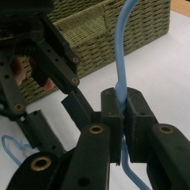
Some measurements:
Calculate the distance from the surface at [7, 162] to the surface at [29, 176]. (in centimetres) 26.6 cm
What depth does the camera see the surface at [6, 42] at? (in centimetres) 13.8 cm
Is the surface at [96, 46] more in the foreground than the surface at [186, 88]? no
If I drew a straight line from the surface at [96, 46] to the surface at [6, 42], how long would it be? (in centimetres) 20.9 cm
